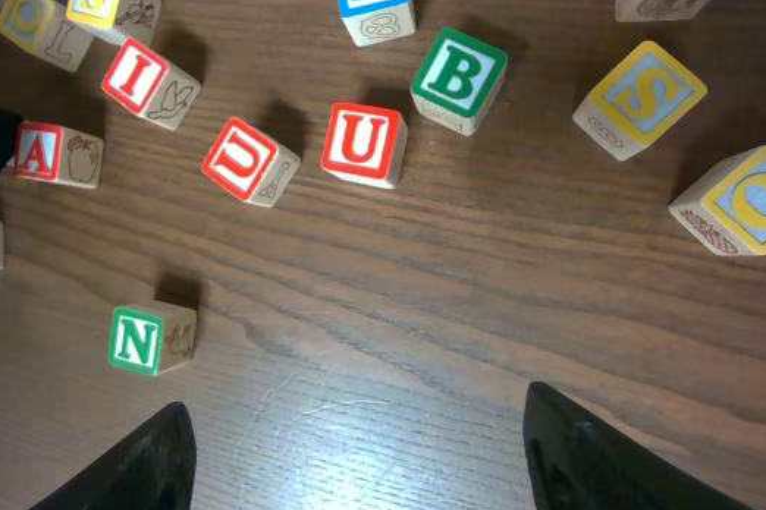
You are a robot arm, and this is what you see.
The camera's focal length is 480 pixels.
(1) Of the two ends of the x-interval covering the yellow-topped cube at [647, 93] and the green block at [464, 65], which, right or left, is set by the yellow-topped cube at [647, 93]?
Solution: right
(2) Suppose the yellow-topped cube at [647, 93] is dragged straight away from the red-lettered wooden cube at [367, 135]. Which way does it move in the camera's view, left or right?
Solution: right
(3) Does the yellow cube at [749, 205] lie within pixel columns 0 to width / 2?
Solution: no
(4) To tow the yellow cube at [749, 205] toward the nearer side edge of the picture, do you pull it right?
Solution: yes
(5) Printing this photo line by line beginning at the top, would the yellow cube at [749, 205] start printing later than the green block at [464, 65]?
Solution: yes
